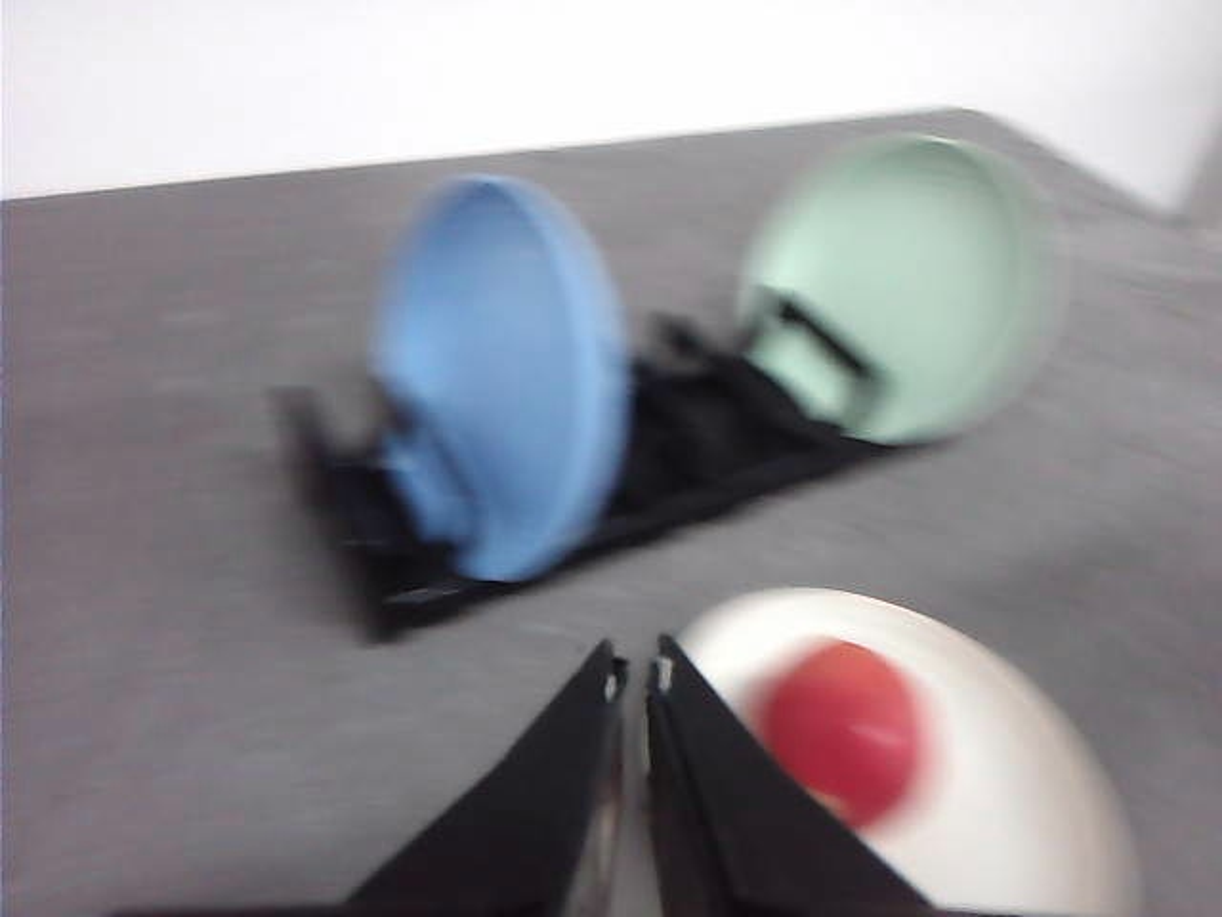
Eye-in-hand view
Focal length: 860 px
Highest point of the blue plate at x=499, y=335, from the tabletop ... 18.9 cm.
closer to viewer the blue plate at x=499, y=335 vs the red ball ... The red ball.
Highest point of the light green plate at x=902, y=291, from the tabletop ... 16.7 cm.
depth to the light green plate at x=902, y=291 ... 58.5 cm.
